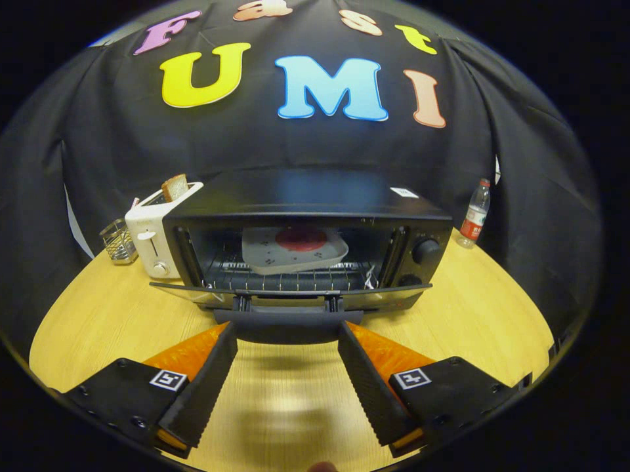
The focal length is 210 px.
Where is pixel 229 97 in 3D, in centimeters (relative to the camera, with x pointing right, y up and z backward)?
(-24.0, 48.5, -46.0)

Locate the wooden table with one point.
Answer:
[95, 321]

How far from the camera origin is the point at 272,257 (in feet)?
0.957

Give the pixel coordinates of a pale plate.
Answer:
(266,259)

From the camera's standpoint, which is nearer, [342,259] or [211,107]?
[342,259]

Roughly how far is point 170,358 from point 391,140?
0.774 m

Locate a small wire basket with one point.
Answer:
(118, 241)

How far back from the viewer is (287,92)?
19.22 inches

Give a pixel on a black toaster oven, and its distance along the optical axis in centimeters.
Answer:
(312, 216), 18.8 centimeters

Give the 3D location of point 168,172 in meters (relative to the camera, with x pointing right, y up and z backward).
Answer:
(-0.467, 0.242, -0.533)

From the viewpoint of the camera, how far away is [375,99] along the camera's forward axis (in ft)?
1.739

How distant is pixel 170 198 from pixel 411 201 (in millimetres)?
375

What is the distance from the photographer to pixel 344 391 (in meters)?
0.163

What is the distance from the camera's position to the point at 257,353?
20.2 centimetres

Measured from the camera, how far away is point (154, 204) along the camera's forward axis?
0.287m

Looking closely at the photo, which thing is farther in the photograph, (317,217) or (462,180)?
(462,180)

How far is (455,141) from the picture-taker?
0.615 meters

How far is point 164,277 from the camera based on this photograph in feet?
0.932

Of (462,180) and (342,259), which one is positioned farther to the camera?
(462,180)

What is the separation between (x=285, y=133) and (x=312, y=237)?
418 mm

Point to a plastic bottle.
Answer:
(475, 216)

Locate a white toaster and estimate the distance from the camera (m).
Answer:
(154, 229), 0.245 m

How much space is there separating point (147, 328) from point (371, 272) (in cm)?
32.8
